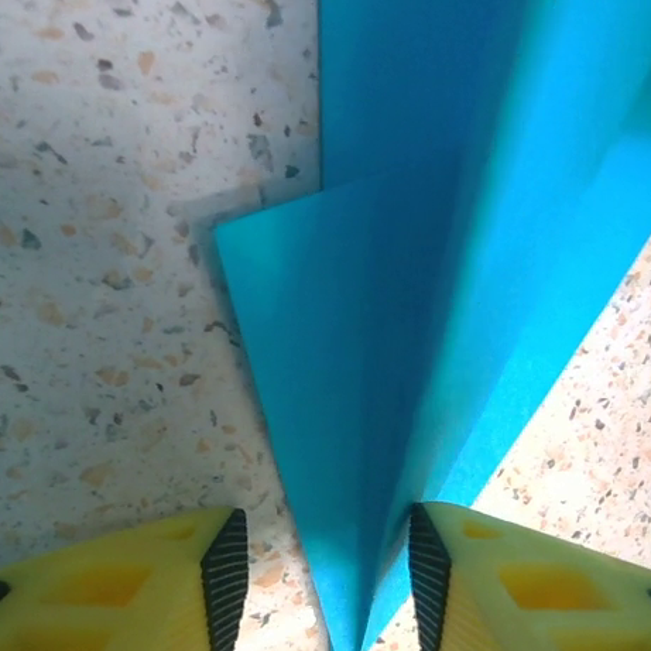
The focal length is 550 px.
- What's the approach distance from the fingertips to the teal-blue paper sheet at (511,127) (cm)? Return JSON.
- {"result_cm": 3.6}
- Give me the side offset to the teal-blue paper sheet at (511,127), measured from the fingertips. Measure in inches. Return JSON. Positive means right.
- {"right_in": 1.3}
